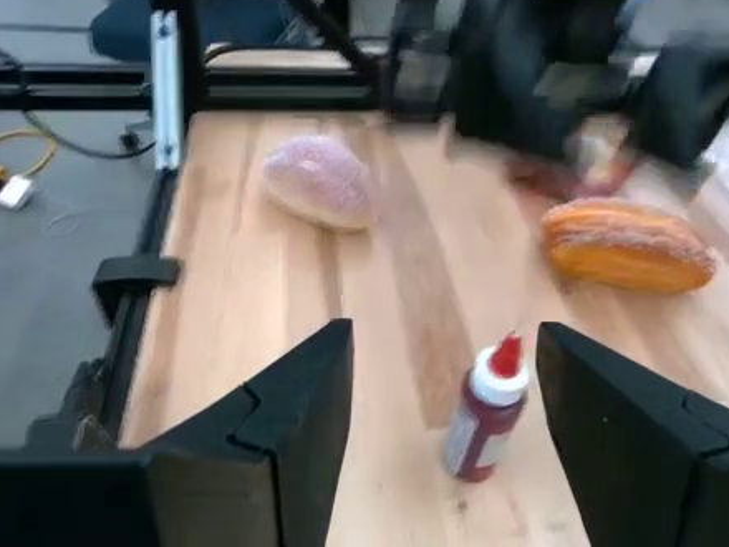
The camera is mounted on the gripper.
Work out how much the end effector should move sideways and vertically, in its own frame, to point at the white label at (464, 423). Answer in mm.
In gripper coordinates, pointing the fingers straight at the white label at (464, 423) calls for a shift of 25 millimetres to the right and 131 millimetres down.
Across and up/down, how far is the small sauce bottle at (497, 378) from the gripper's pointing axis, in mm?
It's 39 millimetres to the right and 95 millimetres down.
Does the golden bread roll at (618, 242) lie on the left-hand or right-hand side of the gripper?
Right, judging by the image.
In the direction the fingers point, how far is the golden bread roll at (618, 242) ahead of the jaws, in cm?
Something like 30.2 centimetres.
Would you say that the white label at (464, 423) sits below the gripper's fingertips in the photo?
Yes.
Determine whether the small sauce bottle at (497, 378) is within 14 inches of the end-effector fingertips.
yes
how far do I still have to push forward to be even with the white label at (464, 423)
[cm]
14.1 centimetres more.
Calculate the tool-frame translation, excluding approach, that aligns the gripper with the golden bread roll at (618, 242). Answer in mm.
Aligning the claw with the golden bread roll at (618, 242) in the gripper's frame takes 163 millimetres to the right and 86 millimetres down.
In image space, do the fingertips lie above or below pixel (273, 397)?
In the photo, the fingertips are above pixel (273, 397).
